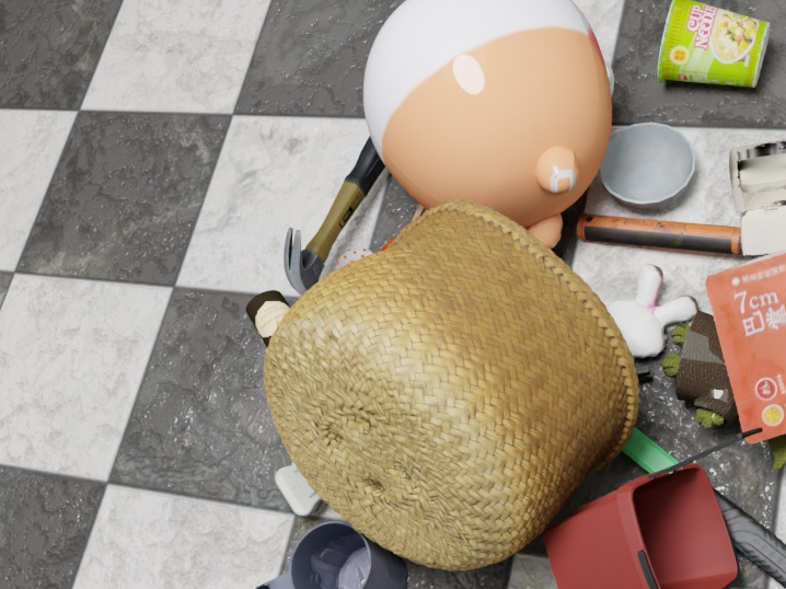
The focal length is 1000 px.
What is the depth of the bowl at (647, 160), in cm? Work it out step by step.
Opposite edges: (600, 168), (696, 167)
Actual span ≈ 10.6 cm
Apparent span = √((696 - 600)² + (168 - 167)²) = 96 px
Distance = focal length · actual span / apparent span = 1000 · 10.6 / 96 = 110.4 cm
